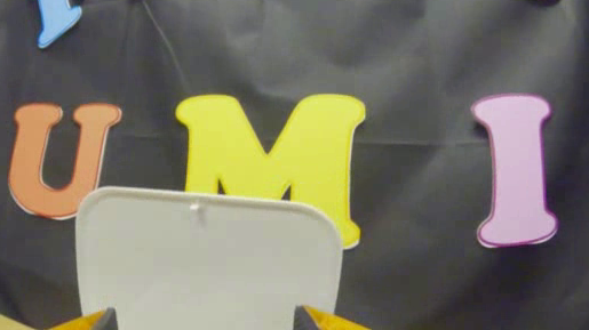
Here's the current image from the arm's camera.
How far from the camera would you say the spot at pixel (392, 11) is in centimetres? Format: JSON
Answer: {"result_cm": 63.9}
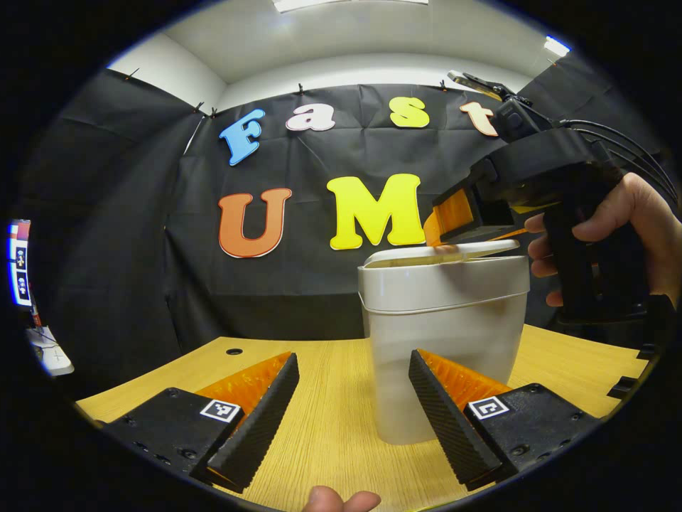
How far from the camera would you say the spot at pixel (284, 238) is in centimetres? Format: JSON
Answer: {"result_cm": 75.8}
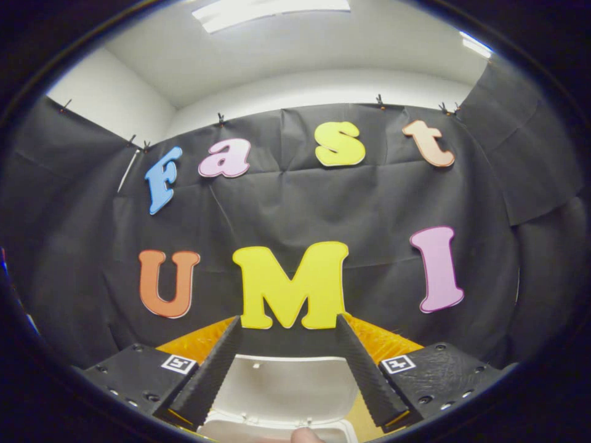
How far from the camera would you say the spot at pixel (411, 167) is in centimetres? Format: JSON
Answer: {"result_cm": 58.7}
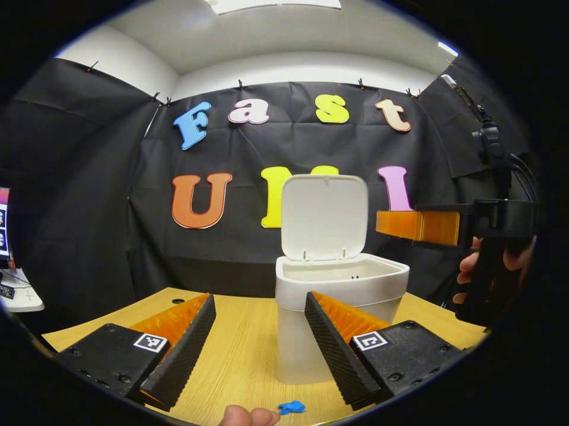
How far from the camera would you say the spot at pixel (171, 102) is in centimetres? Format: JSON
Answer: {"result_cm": 85.0}
